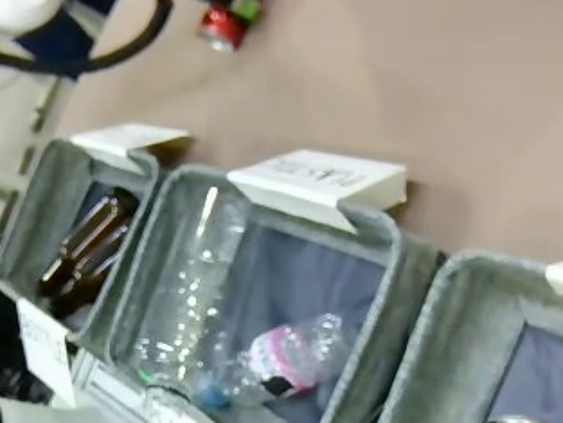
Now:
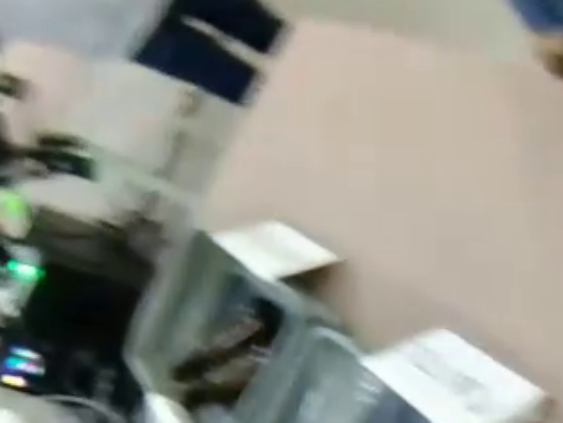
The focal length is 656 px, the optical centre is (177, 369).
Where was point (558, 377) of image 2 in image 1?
[419, 161]
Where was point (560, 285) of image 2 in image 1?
[403, 91]
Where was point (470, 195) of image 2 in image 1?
[307, 48]
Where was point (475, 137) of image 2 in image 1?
[306, 4]
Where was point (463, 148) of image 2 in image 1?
[295, 16]
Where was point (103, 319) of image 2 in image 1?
out of view
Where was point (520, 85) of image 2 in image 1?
out of view
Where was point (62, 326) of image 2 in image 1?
out of view
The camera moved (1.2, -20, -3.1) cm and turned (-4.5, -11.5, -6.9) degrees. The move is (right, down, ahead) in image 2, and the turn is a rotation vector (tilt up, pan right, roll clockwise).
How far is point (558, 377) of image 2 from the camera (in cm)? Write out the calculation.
Match in image 1: (419, 161)
Lens distortion: too large to triangulate
Depth ≈ 50.9 cm
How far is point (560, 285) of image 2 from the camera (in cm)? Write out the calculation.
Match in image 1: (403, 91)
Lens distortion: too large to triangulate
Depth ≈ 52.3 cm
